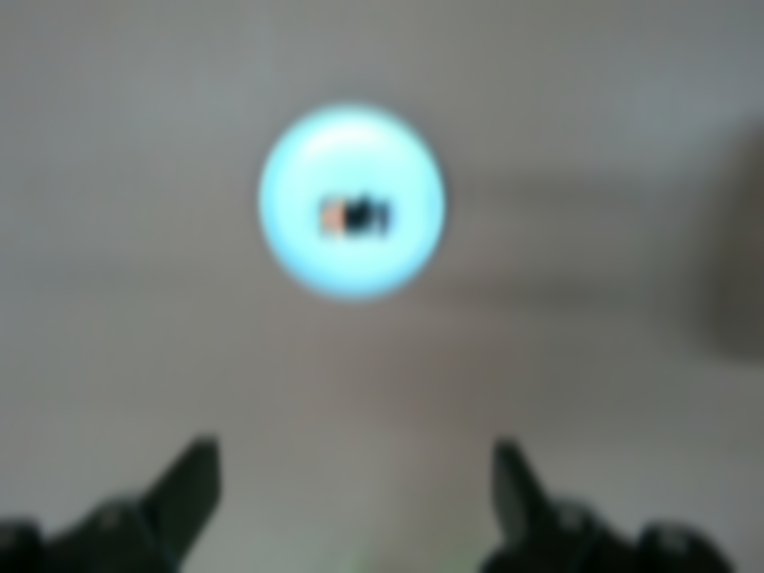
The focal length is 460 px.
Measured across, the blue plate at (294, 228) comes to 18.5 cm.
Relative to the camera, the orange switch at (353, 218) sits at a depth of 45.4 cm.
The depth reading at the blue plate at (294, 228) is 48.3 cm.
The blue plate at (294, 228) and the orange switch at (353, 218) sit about 7.0 cm from each other.
